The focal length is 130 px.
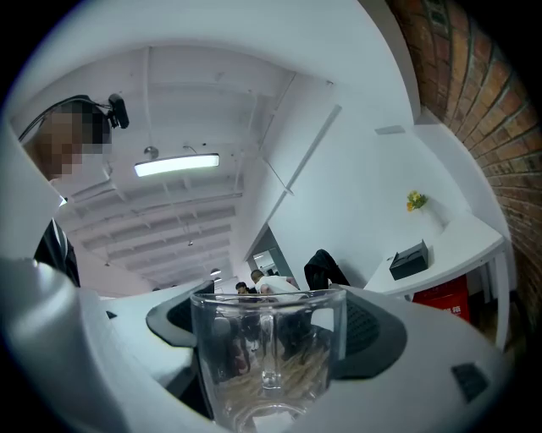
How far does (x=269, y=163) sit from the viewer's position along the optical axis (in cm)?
201.1

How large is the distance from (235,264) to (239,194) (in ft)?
11.973

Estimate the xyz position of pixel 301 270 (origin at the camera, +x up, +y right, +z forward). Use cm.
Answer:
(-83.5, 49.3, 193.9)

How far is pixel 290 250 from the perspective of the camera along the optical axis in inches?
83.69

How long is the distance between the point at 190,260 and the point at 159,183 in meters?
3.896

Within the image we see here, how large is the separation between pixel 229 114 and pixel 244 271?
506.2 cm

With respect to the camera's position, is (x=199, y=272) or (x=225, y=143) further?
(x=199, y=272)

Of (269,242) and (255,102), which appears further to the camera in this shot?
(269,242)

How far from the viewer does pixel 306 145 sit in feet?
4.334

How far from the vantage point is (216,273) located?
17.479 ft

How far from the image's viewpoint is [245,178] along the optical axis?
295.5 centimetres

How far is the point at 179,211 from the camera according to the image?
299.4cm

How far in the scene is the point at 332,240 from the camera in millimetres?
1376

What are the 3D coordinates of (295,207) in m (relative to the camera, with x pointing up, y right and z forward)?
(0.151, 0.346, 1.816)

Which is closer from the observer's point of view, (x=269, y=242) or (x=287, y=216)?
(x=287, y=216)

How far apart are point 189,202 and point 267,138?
7.089 ft

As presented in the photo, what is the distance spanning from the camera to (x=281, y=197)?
1975 millimetres

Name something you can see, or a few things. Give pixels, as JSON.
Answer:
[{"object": "cup", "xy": [267, 359]}]
